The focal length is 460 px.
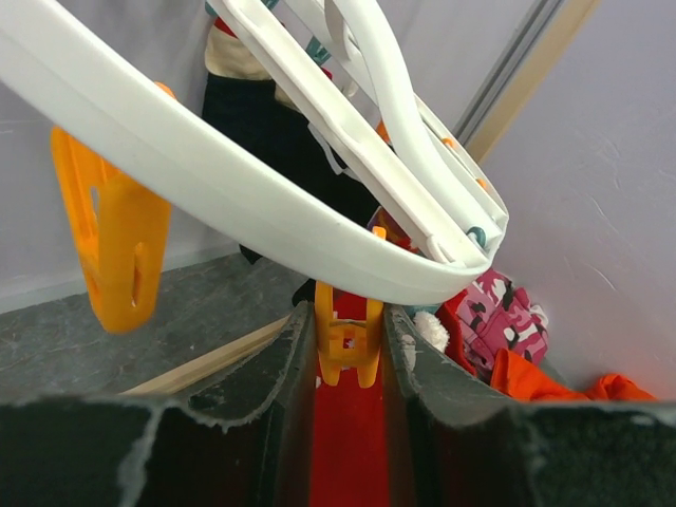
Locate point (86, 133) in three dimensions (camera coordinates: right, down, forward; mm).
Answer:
(-39, -19, 72)

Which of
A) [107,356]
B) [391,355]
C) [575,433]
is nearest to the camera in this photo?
[575,433]

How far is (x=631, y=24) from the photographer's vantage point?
24.58 inches

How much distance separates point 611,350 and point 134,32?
2.679 feet

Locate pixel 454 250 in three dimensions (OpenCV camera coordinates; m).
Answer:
(0.040, -0.001, 0.154)

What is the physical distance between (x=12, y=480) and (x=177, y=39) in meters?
0.485

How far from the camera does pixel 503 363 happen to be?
68.5 cm

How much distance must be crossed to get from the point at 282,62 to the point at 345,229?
0.098 m

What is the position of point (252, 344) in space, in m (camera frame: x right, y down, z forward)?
(-0.109, 0.118, 0.594)

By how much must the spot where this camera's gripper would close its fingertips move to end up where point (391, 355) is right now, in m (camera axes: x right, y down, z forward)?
(0.009, 0.005, -0.041)

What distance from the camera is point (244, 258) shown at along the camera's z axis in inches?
28.04

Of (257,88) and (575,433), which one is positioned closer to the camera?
(575,433)

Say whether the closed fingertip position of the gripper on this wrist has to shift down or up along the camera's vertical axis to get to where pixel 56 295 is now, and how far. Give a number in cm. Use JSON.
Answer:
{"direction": "down", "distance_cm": 3.3}

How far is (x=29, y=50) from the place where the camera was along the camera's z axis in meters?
0.067

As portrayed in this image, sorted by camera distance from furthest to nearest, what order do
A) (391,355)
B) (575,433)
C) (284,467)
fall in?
(391,355) → (284,467) → (575,433)

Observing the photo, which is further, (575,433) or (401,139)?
(401,139)

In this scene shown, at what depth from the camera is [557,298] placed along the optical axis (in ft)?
2.652

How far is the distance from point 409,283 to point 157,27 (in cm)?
41.9

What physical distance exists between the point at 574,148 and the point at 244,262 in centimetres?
55.9

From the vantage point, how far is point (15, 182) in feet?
1.518

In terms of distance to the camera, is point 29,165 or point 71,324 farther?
point 71,324

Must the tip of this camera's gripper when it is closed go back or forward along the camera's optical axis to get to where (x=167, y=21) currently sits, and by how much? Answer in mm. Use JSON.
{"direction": "forward", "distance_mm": 275}

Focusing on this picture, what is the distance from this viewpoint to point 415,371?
88 millimetres

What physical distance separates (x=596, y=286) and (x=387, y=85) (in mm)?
739

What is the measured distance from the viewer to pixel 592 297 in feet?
2.484

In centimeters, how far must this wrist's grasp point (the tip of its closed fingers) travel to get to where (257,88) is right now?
37.4

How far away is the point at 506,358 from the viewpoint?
2.255ft
